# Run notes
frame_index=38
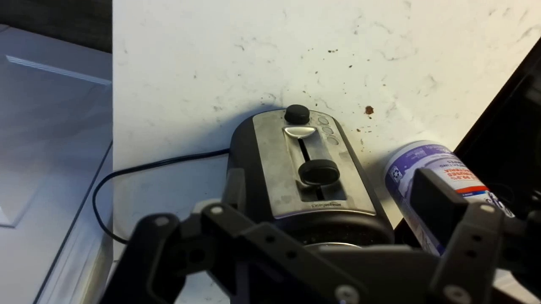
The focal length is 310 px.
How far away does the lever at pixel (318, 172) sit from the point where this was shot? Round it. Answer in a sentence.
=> Along the camera's viewing axis, the lever at pixel (318, 172) is 28 centimetres out.
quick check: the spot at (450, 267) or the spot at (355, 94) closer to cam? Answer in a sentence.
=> In this photo, of the spot at (450, 267) and the spot at (355, 94), the one closer to the camera is the spot at (450, 267).
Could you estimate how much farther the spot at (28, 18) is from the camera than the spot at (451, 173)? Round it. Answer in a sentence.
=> Depth-wise, the spot at (28, 18) exceeds the spot at (451, 173) by 68 centimetres.
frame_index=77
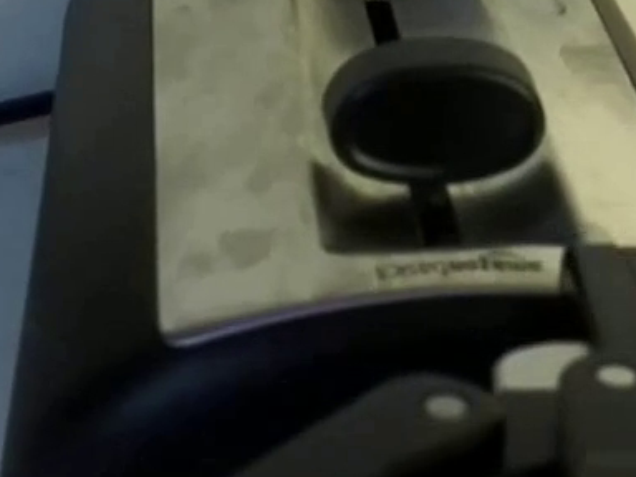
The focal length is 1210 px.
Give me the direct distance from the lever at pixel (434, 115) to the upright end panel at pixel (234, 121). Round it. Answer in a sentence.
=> The actual distance between the lever at pixel (434, 115) and the upright end panel at pixel (234, 121) is close to 4 centimetres.
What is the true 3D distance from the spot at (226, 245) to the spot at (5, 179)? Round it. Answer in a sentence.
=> A string stretched from the spot at (226, 245) to the spot at (5, 179) would measure 19 centimetres.
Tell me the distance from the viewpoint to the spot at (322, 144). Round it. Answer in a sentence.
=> The distance from the camera to the spot at (322, 144) is 22 centimetres.
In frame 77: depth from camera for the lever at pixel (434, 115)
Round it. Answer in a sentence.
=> The range from the camera to the lever at pixel (434, 115) is 20 centimetres.
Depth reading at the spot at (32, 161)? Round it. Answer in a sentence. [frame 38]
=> The distance from the camera to the spot at (32, 161) is 67 centimetres.
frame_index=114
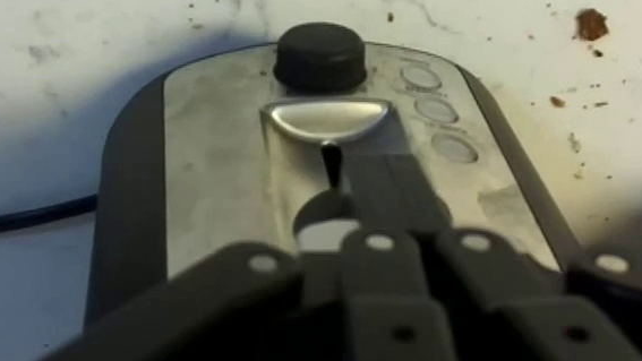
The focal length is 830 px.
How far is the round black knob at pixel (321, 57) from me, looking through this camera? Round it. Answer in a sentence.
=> The distance between the lens and the round black knob at pixel (321, 57) is 25 centimetres.
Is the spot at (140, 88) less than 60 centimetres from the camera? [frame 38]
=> yes
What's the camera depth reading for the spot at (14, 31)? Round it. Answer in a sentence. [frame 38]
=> The distance between the lens and the spot at (14, 31) is 107 centimetres.
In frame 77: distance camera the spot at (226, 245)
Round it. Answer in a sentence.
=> From where the picture was taken, the spot at (226, 245) is about 20 centimetres away.
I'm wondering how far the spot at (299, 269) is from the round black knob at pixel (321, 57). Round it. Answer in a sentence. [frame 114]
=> The distance separating the round black knob at pixel (321, 57) and the spot at (299, 269) is roughly 14 centimetres.
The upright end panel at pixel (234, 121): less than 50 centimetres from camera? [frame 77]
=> yes
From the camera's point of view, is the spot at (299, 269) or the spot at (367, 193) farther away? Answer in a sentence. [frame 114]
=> Of the spot at (367, 193) and the spot at (299, 269), the more remote from the camera is the spot at (367, 193).
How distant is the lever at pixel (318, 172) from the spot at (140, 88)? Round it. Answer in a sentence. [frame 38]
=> The straight-line distance between the spot at (140, 88) and the lever at pixel (318, 172) is 23 centimetres.
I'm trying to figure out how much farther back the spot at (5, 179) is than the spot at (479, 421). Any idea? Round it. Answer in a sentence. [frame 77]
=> From the camera, the spot at (5, 179) is more distant than the spot at (479, 421) by 25 centimetres.
